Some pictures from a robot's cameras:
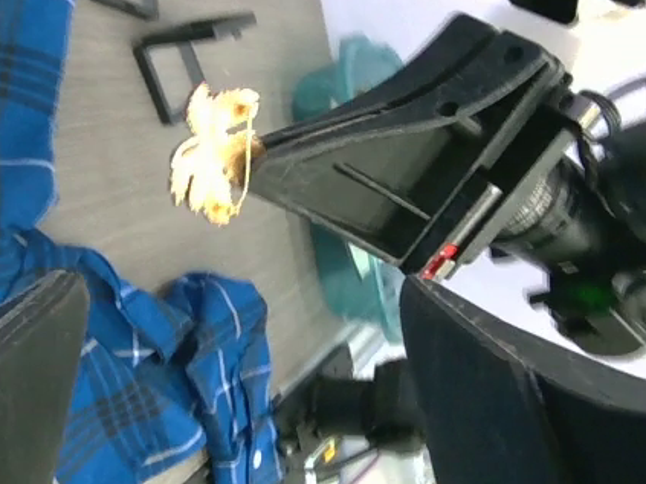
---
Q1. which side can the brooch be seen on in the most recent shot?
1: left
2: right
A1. 1

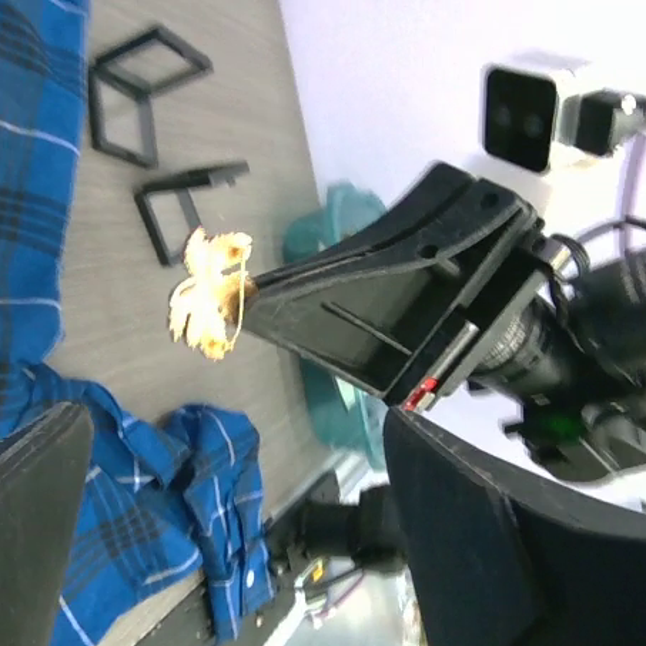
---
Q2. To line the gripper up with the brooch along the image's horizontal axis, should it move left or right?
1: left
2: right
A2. 1

